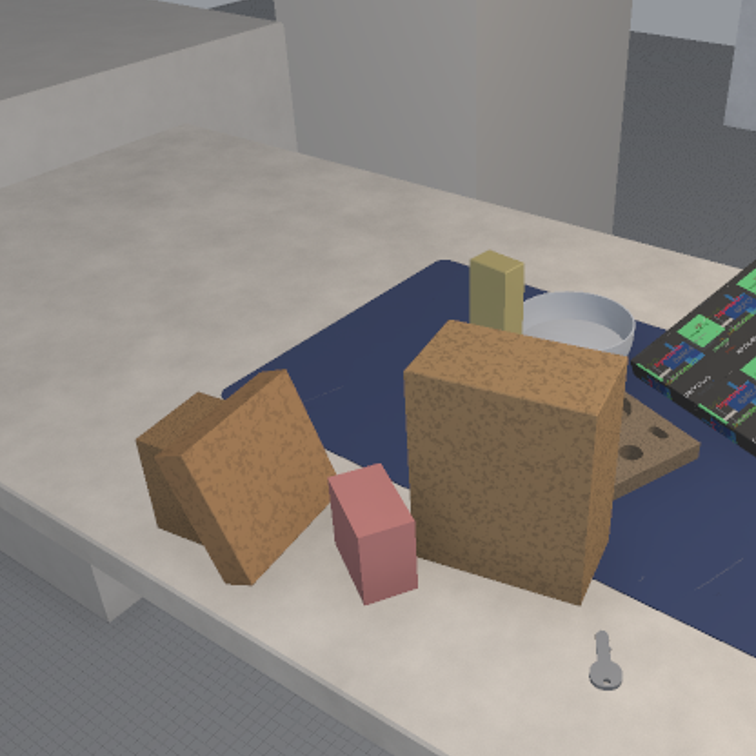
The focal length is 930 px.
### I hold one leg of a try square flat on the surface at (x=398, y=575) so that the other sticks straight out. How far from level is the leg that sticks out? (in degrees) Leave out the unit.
0

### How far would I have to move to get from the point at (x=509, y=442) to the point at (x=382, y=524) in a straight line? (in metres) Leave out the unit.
0.092

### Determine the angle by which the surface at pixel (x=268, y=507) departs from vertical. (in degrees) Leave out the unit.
22

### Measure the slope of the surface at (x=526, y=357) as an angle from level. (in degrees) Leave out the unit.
0

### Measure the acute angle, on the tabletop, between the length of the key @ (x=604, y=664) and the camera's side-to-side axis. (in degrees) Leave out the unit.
82

